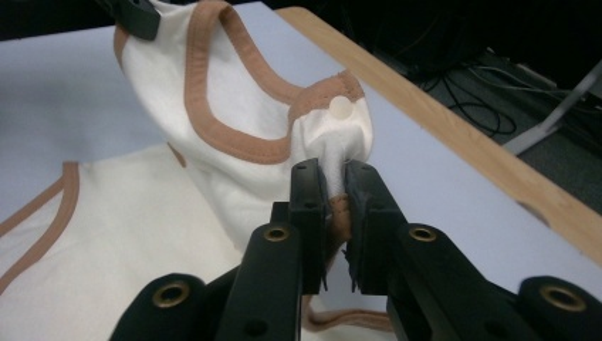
additional distance point x=331, y=44 beyond point x=252, y=186 (inches) ... 15.1
depth reading for point x=547, y=111 (inches) ... 63.1
point x=491, y=101 vs point x=252, y=19 nearer ... point x=252, y=19
true distance point x=491, y=101 to point x=252, y=186 (inches) ... 71.3
point x=71, y=240 distance from viewpoint (inches) ... 9.6
depth to point x=186, y=225 (inches) ... 10.4
